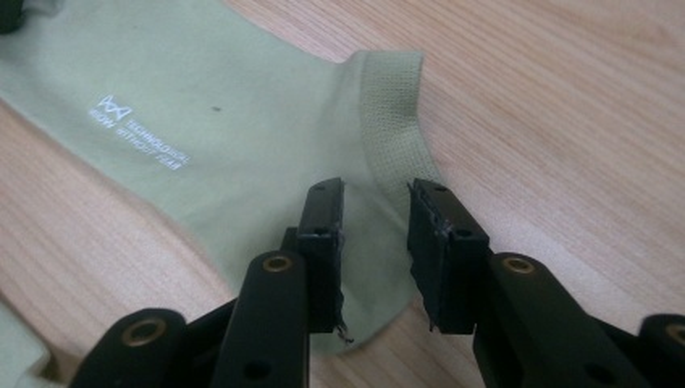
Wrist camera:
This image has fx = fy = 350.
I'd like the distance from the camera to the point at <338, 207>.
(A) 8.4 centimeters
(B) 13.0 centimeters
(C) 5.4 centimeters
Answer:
A
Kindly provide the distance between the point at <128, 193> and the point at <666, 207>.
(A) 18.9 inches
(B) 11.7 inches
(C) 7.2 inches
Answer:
C
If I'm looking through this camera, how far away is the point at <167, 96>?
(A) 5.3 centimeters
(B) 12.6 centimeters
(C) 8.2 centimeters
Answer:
B
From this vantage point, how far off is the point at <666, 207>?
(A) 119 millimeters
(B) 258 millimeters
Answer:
A
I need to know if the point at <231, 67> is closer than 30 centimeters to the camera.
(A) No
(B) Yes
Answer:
B
